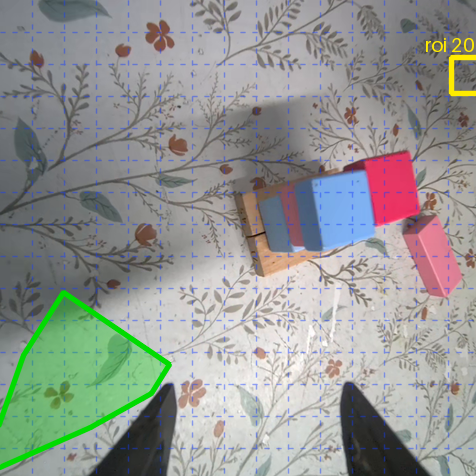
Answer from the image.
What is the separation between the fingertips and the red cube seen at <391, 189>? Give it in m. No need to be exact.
roughly 0.10 meters
